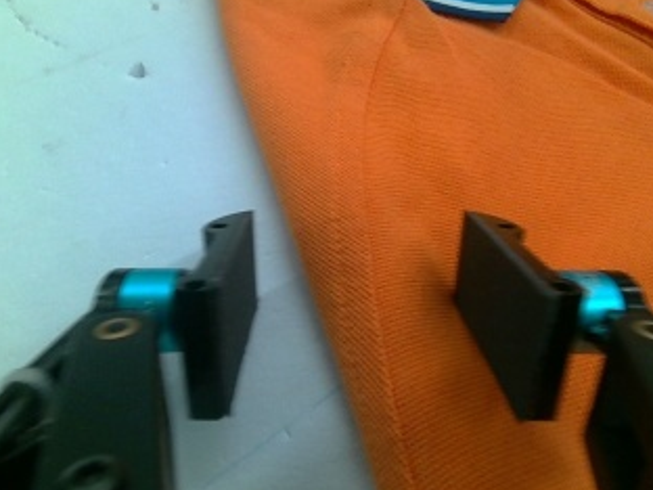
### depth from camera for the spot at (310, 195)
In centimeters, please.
11.6 cm

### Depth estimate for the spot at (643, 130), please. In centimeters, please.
14.2 cm

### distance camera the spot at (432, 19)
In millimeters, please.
155 mm

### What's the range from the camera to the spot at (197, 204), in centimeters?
12.1 cm

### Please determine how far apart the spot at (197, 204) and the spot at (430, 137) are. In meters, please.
0.068 m

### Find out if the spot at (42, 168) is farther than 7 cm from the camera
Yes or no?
Yes

